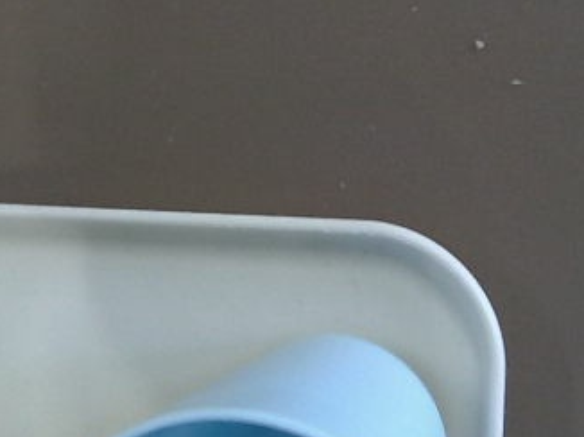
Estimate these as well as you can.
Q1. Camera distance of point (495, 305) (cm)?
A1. Roughly 20.8 cm

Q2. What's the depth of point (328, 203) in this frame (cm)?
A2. Roughly 21.5 cm

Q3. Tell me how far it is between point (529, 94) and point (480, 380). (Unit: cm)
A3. Roughly 7.3 cm

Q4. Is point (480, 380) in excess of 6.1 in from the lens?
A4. Yep

